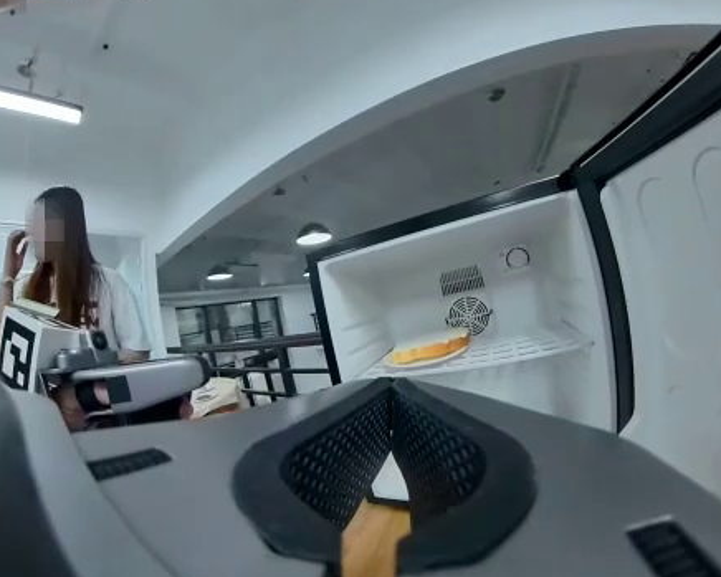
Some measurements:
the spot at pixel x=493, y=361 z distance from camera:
31.8 cm
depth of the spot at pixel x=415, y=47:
104.7 cm
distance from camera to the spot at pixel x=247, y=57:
183.2 cm
